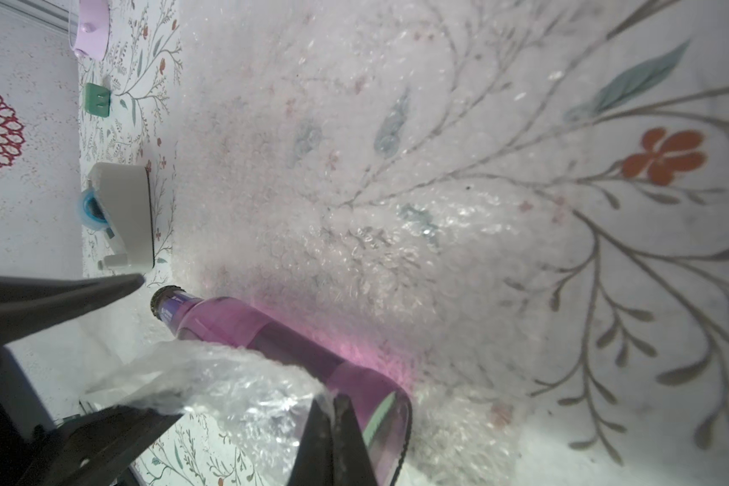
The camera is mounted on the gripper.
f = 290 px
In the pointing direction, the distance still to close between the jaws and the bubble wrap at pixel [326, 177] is 0.101 meters.
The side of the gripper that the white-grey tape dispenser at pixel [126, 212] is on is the left.
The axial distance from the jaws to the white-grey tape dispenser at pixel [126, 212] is 0.239 meters.
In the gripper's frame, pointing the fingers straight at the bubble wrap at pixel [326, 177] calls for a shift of 0.005 meters left and 0.050 meters up.
